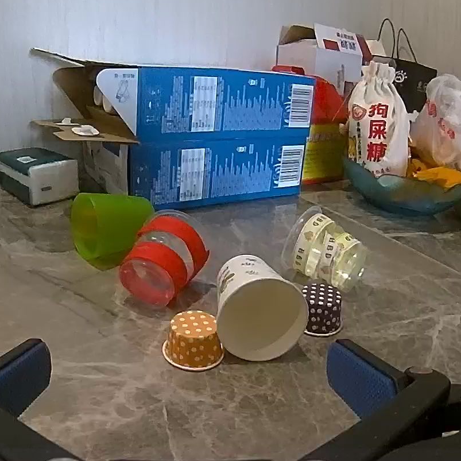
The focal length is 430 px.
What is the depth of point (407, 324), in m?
0.374
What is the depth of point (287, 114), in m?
0.643
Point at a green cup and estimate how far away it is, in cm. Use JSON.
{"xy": [105, 228], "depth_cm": 44.5}
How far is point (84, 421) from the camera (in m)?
0.264
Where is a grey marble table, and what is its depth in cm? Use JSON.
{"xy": [85, 389], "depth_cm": 29.1}
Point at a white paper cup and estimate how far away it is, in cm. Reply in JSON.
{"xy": [259, 309], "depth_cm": 31.4}
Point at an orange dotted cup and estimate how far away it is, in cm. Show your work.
Pixel: (194, 339)
Endpoints: (193, 310), (193, 371)
Size in pixels = 371 - 310 = 61 px
Real size ≈ 4.8 cm
Distance from the camera = focal length * real size / size in pixels = 430 * 4.8 / 61 = 33.8 cm
